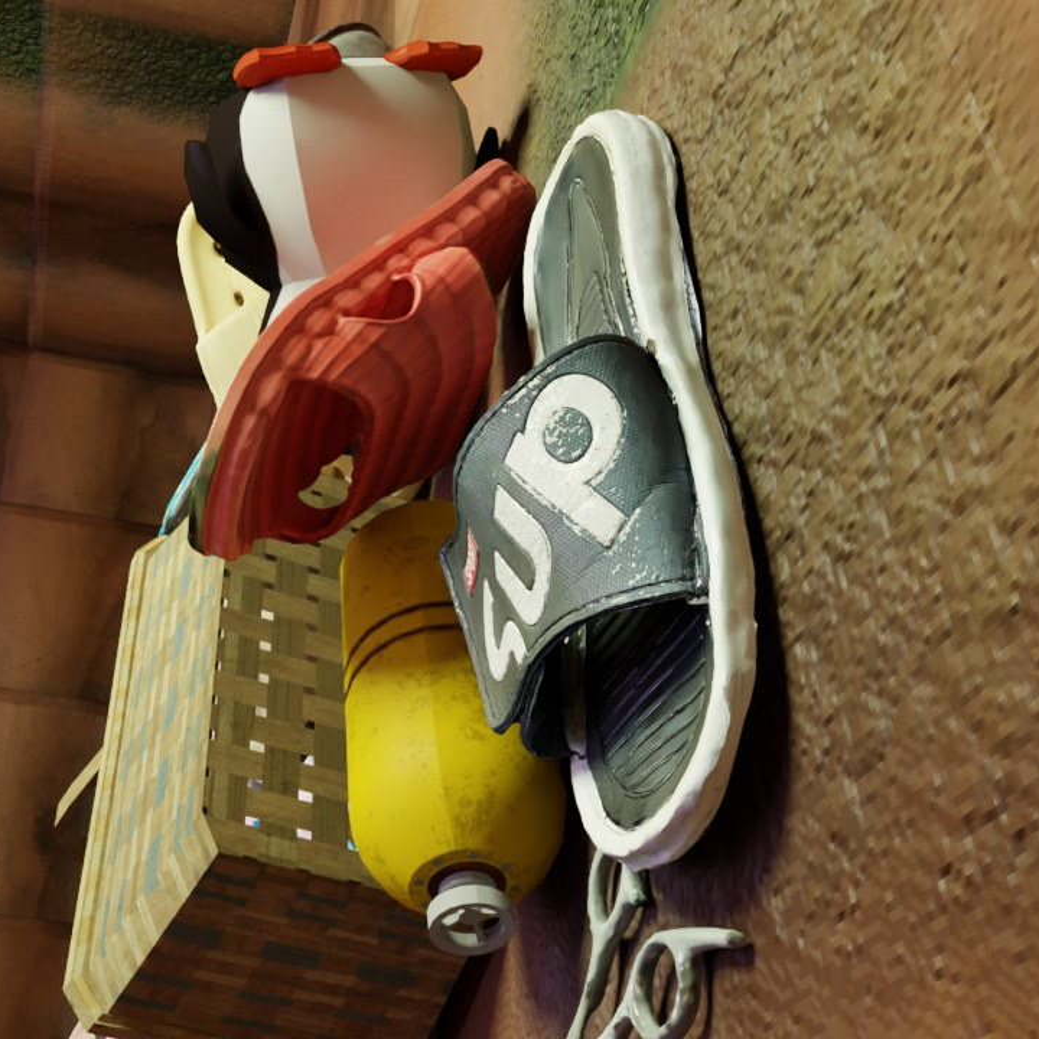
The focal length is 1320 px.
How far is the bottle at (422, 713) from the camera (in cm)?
44.9
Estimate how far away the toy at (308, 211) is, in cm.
65.2
